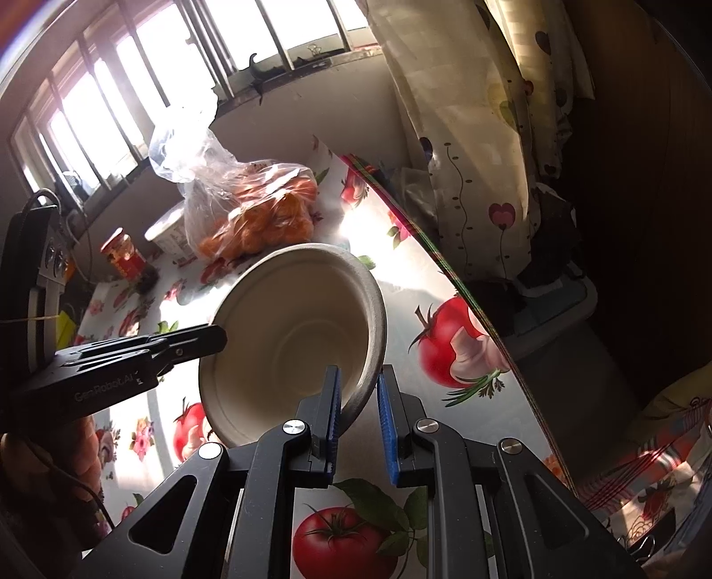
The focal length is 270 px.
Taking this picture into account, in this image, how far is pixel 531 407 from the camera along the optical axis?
13.3 cm

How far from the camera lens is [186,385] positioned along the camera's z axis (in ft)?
0.809

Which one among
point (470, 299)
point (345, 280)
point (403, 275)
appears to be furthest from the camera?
point (403, 275)

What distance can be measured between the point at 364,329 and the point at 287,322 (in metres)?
0.064

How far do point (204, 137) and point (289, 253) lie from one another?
0.186m

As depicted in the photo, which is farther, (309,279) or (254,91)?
(254,91)

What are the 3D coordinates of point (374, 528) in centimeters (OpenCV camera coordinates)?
(1.2, 13.8, 12.5)

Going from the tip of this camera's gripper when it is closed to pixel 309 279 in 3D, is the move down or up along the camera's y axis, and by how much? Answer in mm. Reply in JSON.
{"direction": "up", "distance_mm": 52}

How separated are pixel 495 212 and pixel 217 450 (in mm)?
419

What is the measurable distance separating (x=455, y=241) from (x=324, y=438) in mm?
404

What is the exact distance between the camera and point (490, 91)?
0.788 ft

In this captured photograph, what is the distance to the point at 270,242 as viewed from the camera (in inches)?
13.66

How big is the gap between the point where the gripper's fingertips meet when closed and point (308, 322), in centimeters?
7.4

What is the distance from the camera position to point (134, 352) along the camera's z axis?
10.1 centimetres

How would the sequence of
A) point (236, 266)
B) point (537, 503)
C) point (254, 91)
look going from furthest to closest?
point (254, 91) > point (236, 266) > point (537, 503)

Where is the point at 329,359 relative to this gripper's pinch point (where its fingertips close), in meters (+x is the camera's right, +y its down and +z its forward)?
(-0.018, 0.000, 0.047)

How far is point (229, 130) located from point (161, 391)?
0.539 m

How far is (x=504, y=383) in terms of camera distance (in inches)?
5.91

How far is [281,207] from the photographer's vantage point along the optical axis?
1.036 feet

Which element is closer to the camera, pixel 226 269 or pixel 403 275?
pixel 403 275

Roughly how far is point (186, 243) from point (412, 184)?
1.613 ft

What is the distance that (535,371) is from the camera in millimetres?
655

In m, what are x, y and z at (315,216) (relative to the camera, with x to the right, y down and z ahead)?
(-0.056, -0.122, 0.372)

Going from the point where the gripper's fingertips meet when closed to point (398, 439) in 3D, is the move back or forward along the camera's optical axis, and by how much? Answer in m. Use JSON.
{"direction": "back", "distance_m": 0.056}

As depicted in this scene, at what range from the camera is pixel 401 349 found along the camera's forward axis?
0.659 feet

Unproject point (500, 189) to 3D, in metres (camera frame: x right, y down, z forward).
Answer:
(0.207, -0.162, 0.327)
